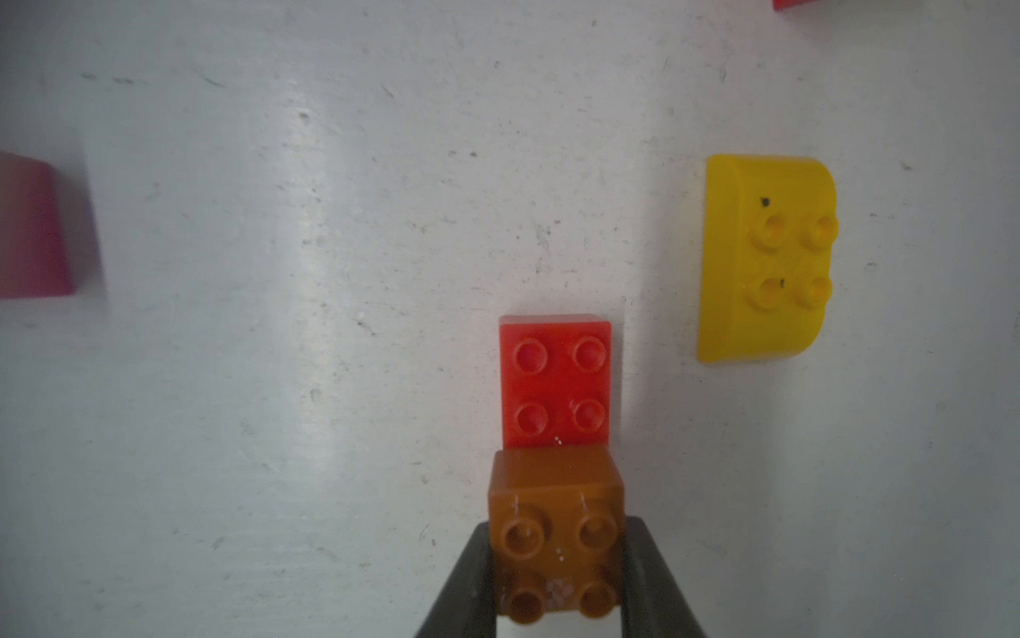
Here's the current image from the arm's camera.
How wide do my fingers need to spread to hold the long red brick near (557, 381)? I need it in millimetres.
30
Which is nearest the camera out of the loose yellow brick near (767, 260) and the brown brick near (557, 529)?
brown brick
